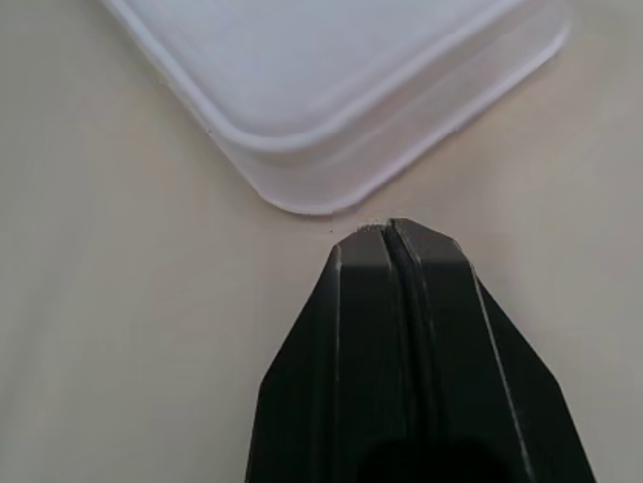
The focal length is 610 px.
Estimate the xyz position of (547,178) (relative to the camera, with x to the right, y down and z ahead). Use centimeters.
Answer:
(4.5, -1.2, 11.8)

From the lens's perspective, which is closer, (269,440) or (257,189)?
(269,440)

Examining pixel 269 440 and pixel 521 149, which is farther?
pixel 521 149

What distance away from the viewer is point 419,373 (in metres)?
0.061

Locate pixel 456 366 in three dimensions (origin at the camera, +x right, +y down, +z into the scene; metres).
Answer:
(0.013, 0.012, 0.060)

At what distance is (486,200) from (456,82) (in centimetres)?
2.4

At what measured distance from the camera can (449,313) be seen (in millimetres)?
66

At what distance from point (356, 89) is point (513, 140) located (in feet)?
0.133

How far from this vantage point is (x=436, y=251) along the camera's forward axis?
7.6 cm

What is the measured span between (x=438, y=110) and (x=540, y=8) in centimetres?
2.8

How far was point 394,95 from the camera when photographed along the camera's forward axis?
0.107 m

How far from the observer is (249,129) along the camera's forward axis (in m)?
0.104

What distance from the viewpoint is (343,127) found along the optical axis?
104 millimetres

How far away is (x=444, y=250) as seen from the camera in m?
0.078

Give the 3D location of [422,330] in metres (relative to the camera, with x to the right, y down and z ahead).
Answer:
(0.011, 0.009, 0.063)

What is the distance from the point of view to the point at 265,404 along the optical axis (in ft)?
0.211

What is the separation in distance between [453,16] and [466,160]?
0.031 m

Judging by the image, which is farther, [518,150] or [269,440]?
[518,150]

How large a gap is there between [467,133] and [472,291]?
69mm

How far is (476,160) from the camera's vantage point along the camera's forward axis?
0.414 feet

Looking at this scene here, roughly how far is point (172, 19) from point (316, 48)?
3.5 centimetres
